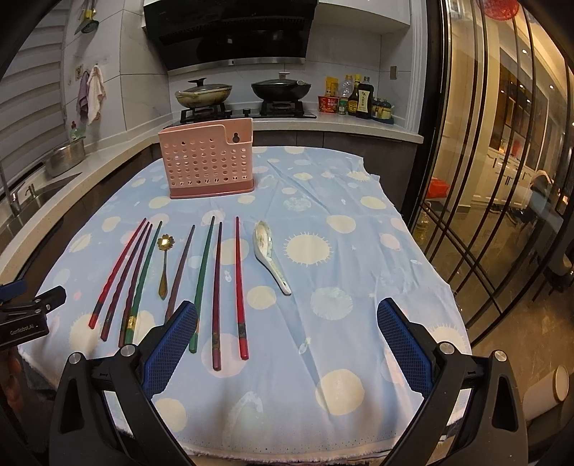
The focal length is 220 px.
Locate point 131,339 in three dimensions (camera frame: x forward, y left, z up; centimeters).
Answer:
(18.4, 17.3, -10.9)

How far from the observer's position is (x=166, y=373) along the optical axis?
0.227 feet

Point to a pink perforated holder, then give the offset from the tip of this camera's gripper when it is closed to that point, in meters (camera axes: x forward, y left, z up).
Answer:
(208, 165), offset (0.264, 0.155, 0.183)

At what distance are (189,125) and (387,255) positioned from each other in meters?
0.447

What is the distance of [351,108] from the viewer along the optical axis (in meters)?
1.142

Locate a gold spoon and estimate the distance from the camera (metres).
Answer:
(163, 263), 0.280 metres

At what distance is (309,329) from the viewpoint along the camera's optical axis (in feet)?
0.712

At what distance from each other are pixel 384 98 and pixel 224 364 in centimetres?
160.8

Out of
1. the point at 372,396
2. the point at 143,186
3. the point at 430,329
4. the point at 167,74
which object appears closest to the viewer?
the point at 372,396

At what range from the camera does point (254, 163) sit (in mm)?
575

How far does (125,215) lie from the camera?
375mm

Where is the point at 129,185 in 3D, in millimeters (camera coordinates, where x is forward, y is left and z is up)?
(488, 439, 154)

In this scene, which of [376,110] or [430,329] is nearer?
[430,329]

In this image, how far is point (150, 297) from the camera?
23.3 cm

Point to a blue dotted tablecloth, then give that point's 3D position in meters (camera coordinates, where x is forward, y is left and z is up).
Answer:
(358,322), at (0.223, -0.077, -0.089)

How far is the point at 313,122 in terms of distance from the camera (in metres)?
0.855

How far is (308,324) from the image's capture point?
221 mm

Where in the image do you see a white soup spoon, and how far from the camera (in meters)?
[268, 260], 0.289 meters

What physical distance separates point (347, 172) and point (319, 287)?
1.280 ft

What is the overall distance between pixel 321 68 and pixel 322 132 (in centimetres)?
69.8

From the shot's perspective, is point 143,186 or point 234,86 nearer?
point 143,186
